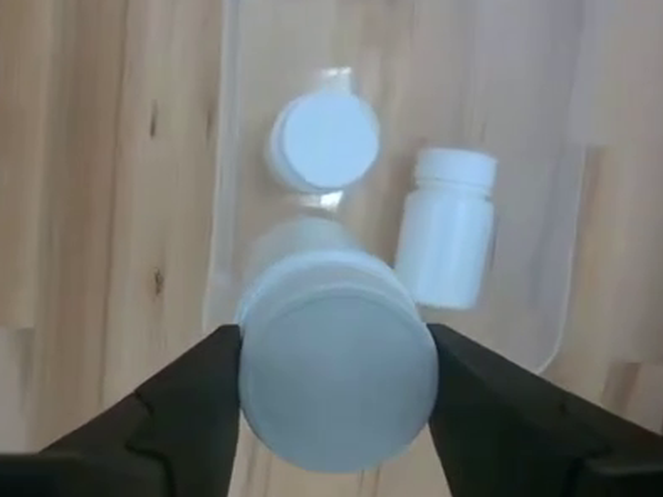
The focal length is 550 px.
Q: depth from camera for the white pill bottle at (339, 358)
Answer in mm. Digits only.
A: 97
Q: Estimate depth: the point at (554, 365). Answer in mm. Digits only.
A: 312
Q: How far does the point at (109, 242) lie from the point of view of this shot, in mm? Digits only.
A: 256
